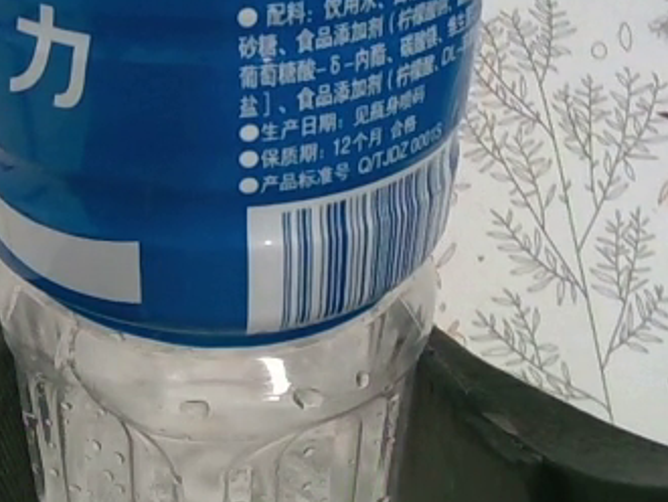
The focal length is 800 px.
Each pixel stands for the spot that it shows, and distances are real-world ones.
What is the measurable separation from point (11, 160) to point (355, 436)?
6.2 centimetres

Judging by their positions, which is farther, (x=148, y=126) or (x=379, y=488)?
(x=379, y=488)

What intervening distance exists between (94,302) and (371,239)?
1.22 inches

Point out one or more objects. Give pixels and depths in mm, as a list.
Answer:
- blue label [215,108]: 72 mm

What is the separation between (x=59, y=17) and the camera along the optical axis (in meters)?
0.068

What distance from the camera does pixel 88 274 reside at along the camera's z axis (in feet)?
0.272

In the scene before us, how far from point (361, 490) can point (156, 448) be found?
34 millimetres

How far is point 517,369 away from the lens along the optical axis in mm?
310

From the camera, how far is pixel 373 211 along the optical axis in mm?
85

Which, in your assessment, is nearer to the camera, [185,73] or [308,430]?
[185,73]

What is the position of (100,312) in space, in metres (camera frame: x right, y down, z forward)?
(-0.026, 0.007, 0.086)

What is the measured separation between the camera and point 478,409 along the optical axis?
0.093m

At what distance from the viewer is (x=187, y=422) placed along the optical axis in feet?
0.332

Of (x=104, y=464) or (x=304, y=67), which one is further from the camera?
(x=104, y=464)

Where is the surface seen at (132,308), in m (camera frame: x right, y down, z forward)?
(-0.022, 0.006, 0.084)

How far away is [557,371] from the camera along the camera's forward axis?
309 millimetres

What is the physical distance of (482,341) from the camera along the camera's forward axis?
0.311 meters

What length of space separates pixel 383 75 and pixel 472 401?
0.133 ft
